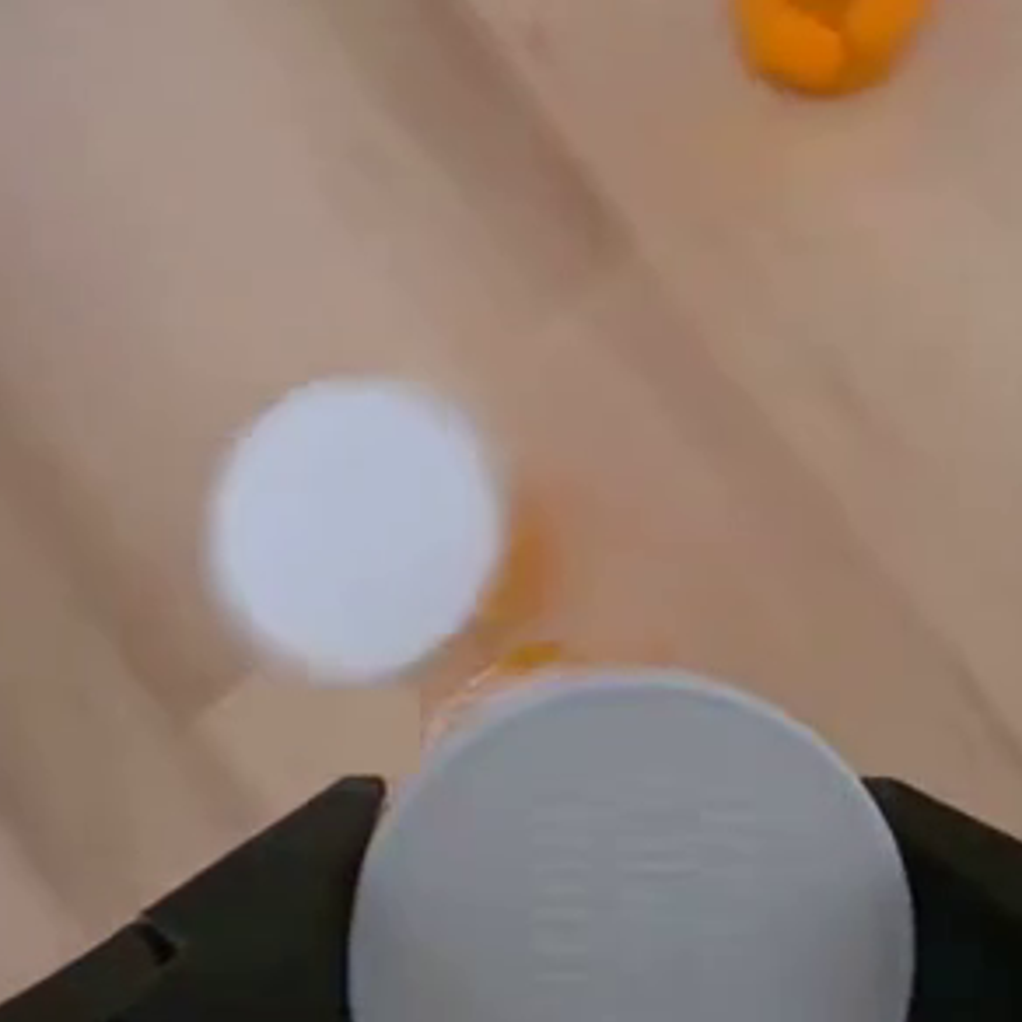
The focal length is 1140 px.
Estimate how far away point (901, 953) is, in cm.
9.0
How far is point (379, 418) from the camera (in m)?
0.17
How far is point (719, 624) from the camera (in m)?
0.22
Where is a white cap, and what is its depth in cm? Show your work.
Pixel: (358, 533)
Opposite edges: (250, 633), (465, 418)
Apparent size = √((465 − 250)² + (633 − 418)²) = 304 px
Real size ≈ 4.5 cm
Distance = focal length × real size ÷ apparent size = 1140 × 4.5 ÷ 304 = 16.9 cm
